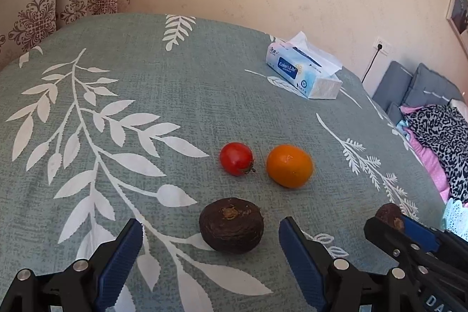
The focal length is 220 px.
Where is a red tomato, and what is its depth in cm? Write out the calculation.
Position in the image: (236, 159)
Opposite edges: (233, 142), (239, 176)
Span in the image = √((239 - 233)² + (176 - 142)²) = 35 px
Real span ≈ 2.8 cm
Depth = focal length × real span / span in the image = 220 × 2.8 / 35 = 17.6 cm
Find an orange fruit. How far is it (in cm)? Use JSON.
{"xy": [289, 165], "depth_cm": 17.0}
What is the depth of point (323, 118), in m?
0.287
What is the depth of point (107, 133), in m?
0.181
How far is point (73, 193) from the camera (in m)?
0.137
